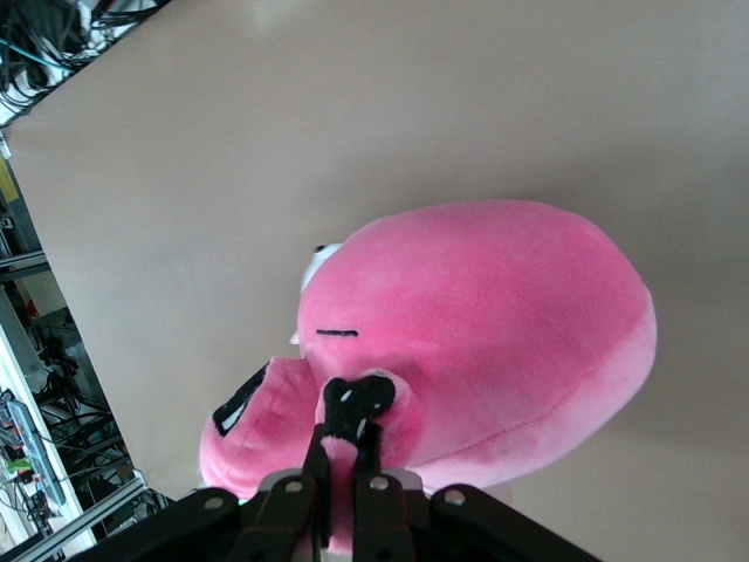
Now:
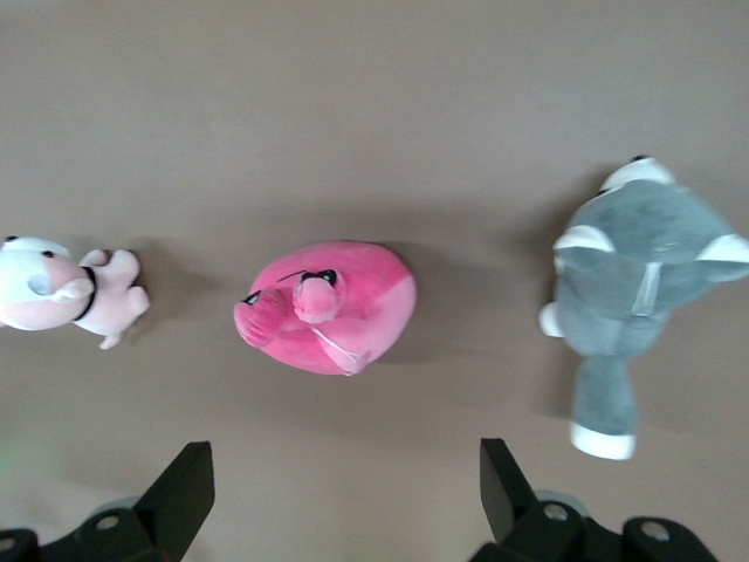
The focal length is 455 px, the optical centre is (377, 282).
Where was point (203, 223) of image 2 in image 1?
[501, 197]
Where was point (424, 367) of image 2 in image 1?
out of view
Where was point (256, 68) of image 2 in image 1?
out of view
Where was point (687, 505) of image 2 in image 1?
out of view
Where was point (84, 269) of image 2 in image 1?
hidden
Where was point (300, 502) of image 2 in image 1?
[655, 525]
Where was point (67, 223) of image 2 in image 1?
[346, 226]
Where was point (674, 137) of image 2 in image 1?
out of view
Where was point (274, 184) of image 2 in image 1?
[598, 127]
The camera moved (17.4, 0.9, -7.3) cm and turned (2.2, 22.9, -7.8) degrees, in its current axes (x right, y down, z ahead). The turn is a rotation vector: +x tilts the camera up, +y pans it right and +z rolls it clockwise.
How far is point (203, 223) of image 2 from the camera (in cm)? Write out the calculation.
Same point in image 1: (501, 197)
Lens distortion: small
Without the rotation = (501, 197) rotated by (-2.2, -22.9, 7.8) degrees = (325, 222)
Shift in x = 325 − 203 = 122 px
Pixels from centre = 325 − 377 = -52 px
Depth = (focal length × move right − pixels from centre × move ahead) ÷ shift = (455 × 17.4 − (-52) × (-7.3)) ÷ 122 = (7917 − 379.6) ÷ 122 = 7537.4 ÷ 122 = 61.8 cm
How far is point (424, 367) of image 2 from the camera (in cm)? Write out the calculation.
Same point in image 1: out of view, so can't triangulate
Depth ≈ 57.3 cm
